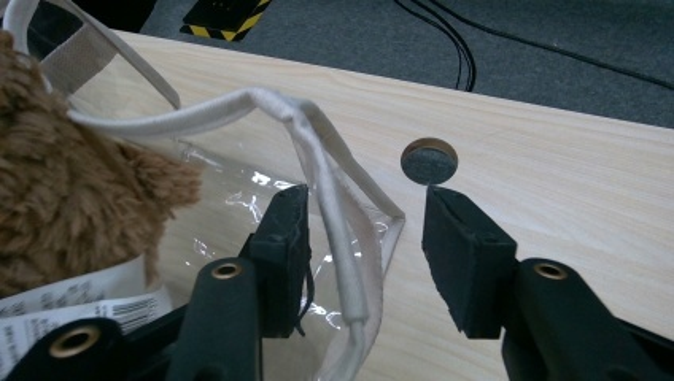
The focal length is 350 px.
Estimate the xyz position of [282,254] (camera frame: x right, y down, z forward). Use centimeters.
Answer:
(-1.1, 1.3, 7.2)

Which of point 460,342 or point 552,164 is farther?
point 552,164

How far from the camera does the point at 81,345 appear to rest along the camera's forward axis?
0.06 m

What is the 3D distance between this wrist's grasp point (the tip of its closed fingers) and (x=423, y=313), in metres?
0.17

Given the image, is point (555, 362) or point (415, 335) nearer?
point (555, 362)

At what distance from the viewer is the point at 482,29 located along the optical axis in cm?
120.2

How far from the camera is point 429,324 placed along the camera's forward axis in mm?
251

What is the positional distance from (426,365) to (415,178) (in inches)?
5.93

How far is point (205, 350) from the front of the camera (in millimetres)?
50

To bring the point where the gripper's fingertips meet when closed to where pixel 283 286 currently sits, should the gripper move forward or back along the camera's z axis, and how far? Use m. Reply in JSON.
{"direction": "back", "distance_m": 0.040}

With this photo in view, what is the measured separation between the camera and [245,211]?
324 mm

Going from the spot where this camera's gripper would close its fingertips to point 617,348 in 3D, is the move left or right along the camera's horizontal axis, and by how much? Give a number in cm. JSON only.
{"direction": "right", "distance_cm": 3.2}

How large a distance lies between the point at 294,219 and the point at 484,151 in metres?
0.27

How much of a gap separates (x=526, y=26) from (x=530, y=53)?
12.7cm

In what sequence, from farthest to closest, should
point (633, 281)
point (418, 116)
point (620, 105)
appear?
point (620, 105)
point (418, 116)
point (633, 281)

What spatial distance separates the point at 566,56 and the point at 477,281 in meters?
1.31

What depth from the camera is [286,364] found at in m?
0.26

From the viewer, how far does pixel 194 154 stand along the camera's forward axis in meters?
0.37

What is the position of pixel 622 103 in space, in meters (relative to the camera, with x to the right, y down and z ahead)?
(0.816, -0.247, 0.979)

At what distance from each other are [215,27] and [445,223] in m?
1.67

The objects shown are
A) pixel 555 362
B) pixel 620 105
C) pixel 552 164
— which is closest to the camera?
pixel 555 362

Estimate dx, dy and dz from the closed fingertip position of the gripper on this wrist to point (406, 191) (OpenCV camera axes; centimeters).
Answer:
(5.2, -0.6, 19.0)

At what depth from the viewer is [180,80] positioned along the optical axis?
0.42 metres

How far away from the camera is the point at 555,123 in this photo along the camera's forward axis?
0.30 metres

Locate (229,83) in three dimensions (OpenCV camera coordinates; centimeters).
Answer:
(-12.6, -12.6, 40.6)

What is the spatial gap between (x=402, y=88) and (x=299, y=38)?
1137mm

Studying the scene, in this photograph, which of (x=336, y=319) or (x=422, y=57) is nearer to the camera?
(x=336, y=319)
